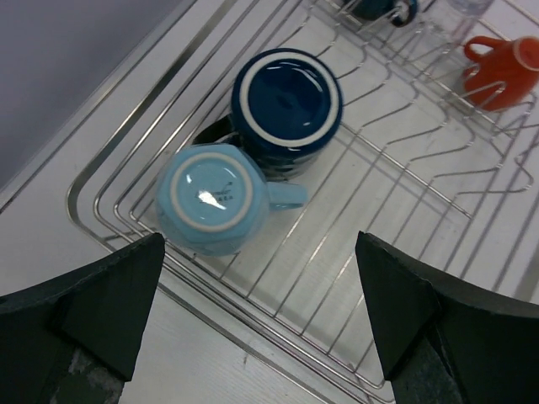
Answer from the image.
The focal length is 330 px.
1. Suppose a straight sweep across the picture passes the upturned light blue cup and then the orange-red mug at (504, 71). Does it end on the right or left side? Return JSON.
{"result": "right"}
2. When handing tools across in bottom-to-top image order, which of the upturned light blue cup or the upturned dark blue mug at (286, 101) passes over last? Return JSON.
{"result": "the upturned dark blue mug"}
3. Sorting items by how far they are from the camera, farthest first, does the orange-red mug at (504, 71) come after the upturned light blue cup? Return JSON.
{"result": "no"}
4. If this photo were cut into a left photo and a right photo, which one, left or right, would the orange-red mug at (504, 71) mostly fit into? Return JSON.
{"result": "right"}
